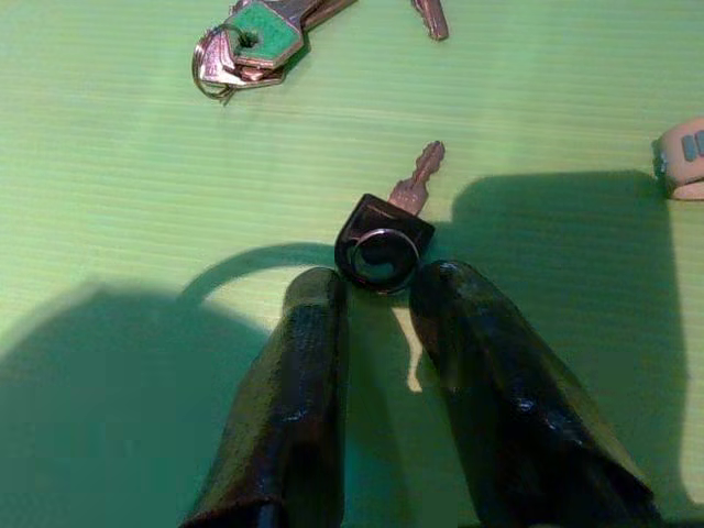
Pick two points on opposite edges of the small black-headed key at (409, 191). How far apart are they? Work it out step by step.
True size ≈ 4.1 cm
Endpoints: (358, 284), (438, 141)
Apparent size = √((438 − 358)² + (284 − 141)²) = 164 px
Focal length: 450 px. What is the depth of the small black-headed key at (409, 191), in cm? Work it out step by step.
Distance from the camera = focal length × true size ÷ apparent size = 450 × 4.1 ÷ 164 = 11.2 cm
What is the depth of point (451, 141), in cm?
11.1
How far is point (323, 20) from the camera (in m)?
0.123
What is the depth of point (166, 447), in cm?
10.4
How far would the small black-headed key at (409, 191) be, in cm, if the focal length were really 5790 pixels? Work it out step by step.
Distance from the camera = focal length × true size ÷ apparent size = 5790 × 4.1 ÷ 164 = 144.7 cm
